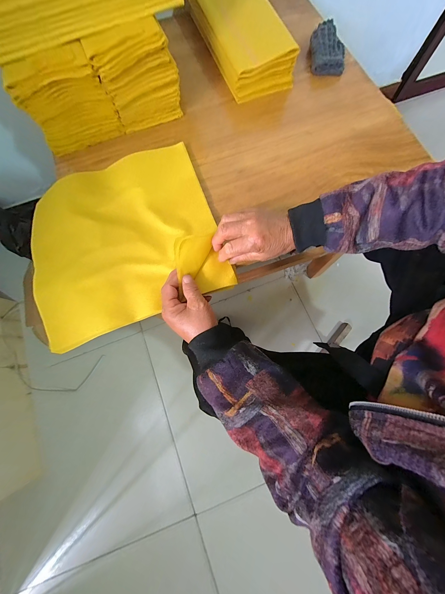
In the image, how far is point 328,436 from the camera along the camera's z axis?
235 millimetres

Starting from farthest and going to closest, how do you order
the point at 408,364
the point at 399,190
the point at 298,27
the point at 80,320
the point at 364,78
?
the point at 298,27, the point at 364,78, the point at 80,320, the point at 399,190, the point at 408,364

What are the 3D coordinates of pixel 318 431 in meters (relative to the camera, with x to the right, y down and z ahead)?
(0.107, 0.149, 0.237)

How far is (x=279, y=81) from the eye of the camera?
42.6 centimetres

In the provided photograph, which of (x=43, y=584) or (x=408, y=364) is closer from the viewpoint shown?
(x=408, y=364)

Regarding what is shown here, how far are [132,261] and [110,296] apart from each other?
6.4 cm

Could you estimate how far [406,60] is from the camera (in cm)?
86.0

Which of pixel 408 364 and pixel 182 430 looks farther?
pixel 182 430

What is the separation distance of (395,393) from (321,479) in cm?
11.5

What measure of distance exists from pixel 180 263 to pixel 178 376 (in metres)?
0.603

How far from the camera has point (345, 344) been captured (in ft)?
2.457

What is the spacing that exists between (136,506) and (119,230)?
826mm

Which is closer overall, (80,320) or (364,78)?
(80,320)

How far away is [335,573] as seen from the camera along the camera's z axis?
6.44 inches

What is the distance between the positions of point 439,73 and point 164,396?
184.1cm

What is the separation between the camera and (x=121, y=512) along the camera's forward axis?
658 mm

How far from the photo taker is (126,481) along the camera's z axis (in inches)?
27.27

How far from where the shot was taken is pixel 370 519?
0.526 feet

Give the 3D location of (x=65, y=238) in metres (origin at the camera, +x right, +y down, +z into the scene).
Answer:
(-0.255, -0.095, 0.349)

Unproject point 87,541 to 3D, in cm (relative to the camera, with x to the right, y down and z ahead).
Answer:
(-40.1, 72.6, 63.5)

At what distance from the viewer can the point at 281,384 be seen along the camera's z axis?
0.900 feet

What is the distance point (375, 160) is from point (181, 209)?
0.366 meters

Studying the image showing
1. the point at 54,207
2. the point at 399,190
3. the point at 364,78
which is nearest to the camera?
the point at 399,190
